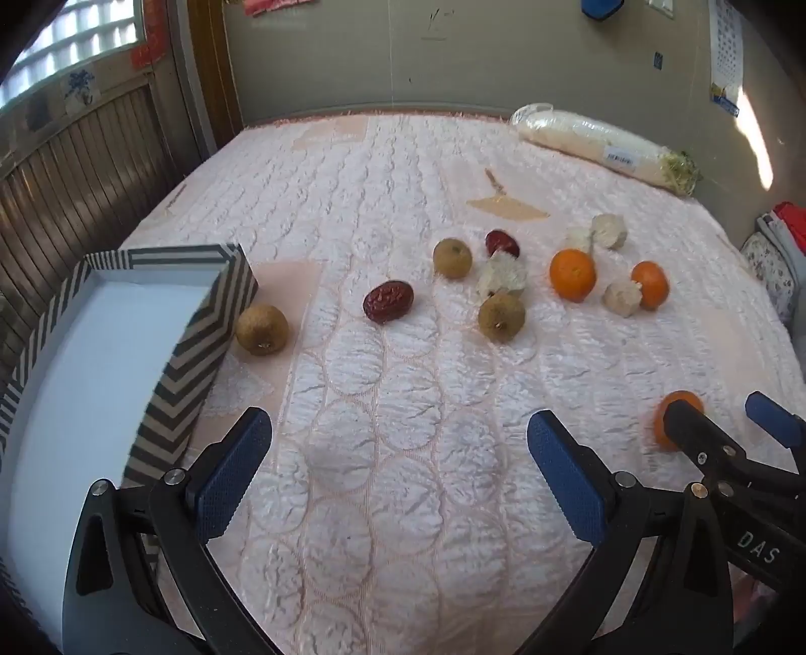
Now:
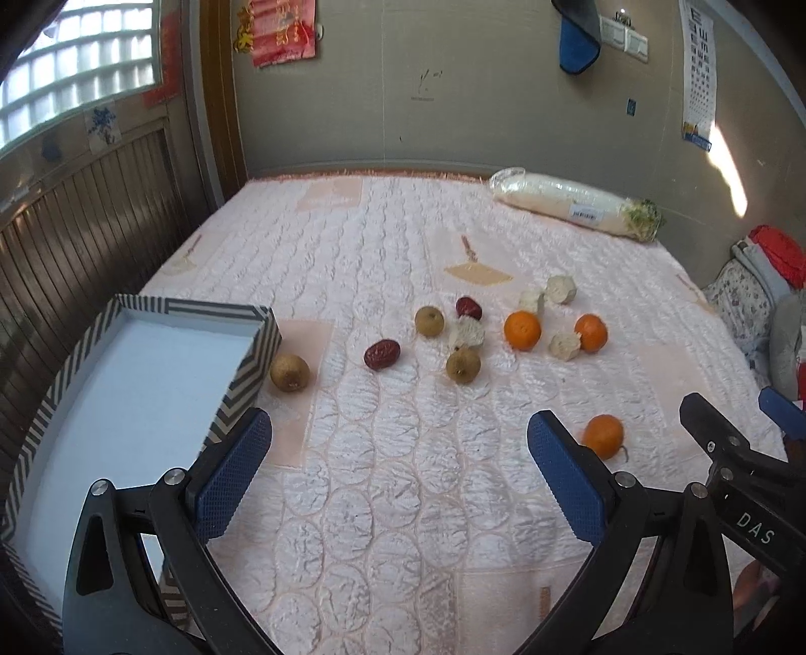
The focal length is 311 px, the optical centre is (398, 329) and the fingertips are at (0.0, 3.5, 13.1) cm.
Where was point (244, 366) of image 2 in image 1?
[199, 321]
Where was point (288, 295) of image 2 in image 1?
[272, 234]
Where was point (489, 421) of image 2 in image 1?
[538, 396]
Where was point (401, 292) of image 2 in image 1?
[414, 225]
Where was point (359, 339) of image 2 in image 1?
[359, 283]
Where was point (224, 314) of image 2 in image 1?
[187, 259]
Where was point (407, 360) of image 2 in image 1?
[423, 309]
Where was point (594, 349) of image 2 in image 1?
[653, 305]
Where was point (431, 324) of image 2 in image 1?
[456, 261]
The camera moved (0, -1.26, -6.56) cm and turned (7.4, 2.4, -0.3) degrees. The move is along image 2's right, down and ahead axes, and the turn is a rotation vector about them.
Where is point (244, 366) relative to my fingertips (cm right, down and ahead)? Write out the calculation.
Same point in image 1: (199, 321)
Lens distortion: too large to triangulate
Estimated depth ~ 19.1 cm
Right of the camera ~ -10.4 cm
Down from the camera ~ 2.5 cm
Offset = (right, down, depth) - fingertips = (-10.4, 2.5, 19.1) - (0.0, 3.5, 13.1) = (-10.4, -1.0, 6.0) cm
Between the fingers? no
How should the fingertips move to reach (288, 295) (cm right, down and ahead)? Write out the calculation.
Same point in image 1: (272, 234)
Lens distortion: too large to triangulate
Estimated depth ~ 29.4 cm
Right of the camera ~ -11.0 cm
Down from the camera ~ -3.4 cm
Offset = (right, down, depth) - fingertips = (-11.0, -3.4, 29.4) - (0.0, 3.5, 13.1) = (-11.0, -6.9, 16.3) cm
Between the fingers? no
